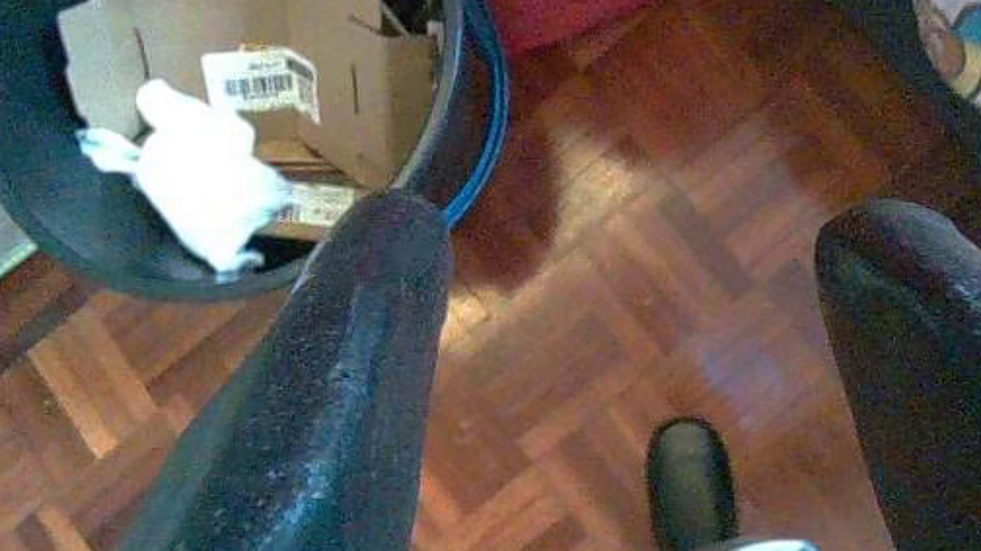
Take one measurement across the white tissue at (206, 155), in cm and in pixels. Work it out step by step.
Real size ≈ 8.4 cm
Edge pixels: (157, 211), (241, 118)
Size in pixels = √((241 − 157)² + (211 − 118)²) = 125 px
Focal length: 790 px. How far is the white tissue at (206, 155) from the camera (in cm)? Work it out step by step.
Depth = focal length × real size ÷ size in pixels = 790 × 8.4 ÷ 125 = 53.1 cm
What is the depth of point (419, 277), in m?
0.084
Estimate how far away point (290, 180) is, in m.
0.565
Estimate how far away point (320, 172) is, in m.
0.605
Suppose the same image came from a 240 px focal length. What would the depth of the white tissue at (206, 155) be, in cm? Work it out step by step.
Depth = focal length × real size ÷ size in pixels = 240 × 8.4 ÷ 125 = 16.1 cm
